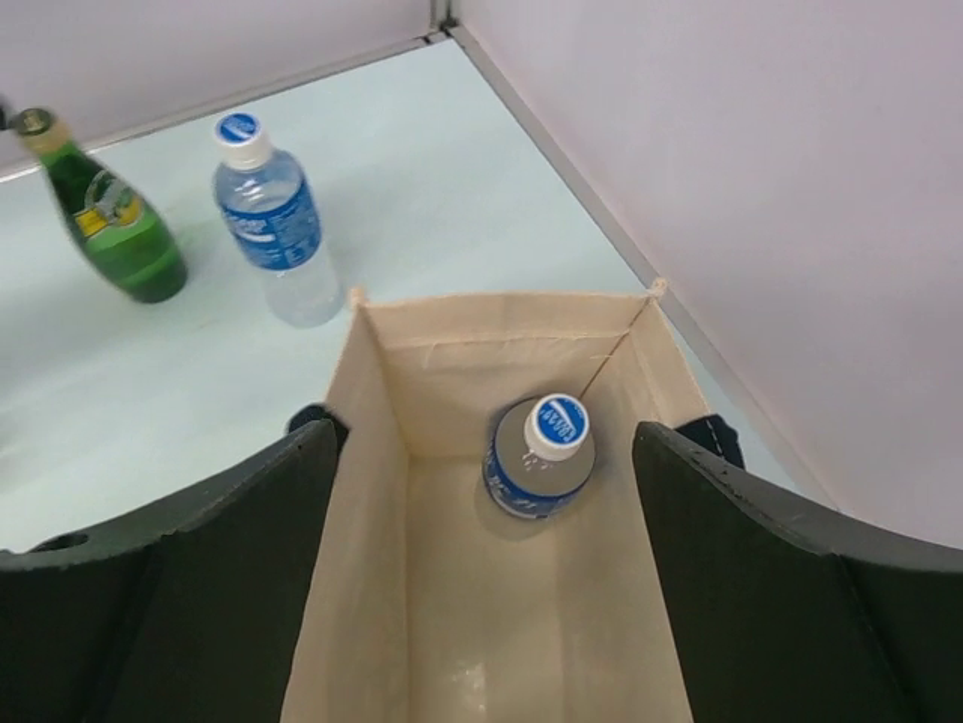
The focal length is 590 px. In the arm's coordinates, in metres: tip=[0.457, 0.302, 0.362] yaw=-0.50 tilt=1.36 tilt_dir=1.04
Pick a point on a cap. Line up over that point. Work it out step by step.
Cap: at (557, 425)
Spot straight below the gripper: (440, 587)
Error right in the image ≈ 0.050 m
Error up in the image ≈ 0.056 m
Image right, in the arm's axes = (cos(yaw), sin(yaw)) = (cos(-0.50), sin(-0.50)) = (0.878, -0.479)
Image up, in the arm's axes = (-sin(yaw), cos(yaw)) = (0.479, 0.878)
Move = error right × image right + error up × image up = 0.050 × (0.878, -0.479) + 0.056 × (0.479, 0.878) = (0.071, 0.025) m
Target = tip + move = (0.457, 0.302) + (0.071, 0.025) = (0.528, 0.327) m
Length of the move = √(0.071² + 0.025²) = 0.075 m
Lined up before the move (within 0.02 m)? 0.075 ≥ 0.02, so no
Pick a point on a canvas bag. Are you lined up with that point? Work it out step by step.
Canvas bag: at (453, 610)
Spot straight below the gripper: (440, 587)
Error right in the image ≈ 0.010 m
Error up in the image ≈ -0.016 m
Image right, in the arm's axes = (cos(yaw), sin(yaw)) = (cos(-0.50), sin(-0.50)) = (0.878, -0.479)
Image up, in the arm's axes = (-sin(yaw), cos(yaw)) = (0.479, 0.878)
Move = error right × image right + error up × image up = 0.010 × (0.878, -0.479) + (-0.016) × (0.479, 0.878) = (0.001, -0.019) m
Target = tip + move = (0.457, 0.302) + (0.001, -0.019) = (0.458, 0.283) m
Length of the move = √(0.001² + (-0.019)²) = 0.019 m
Lined up (within 0.02 m)? 0.019 < 0.02, so yes
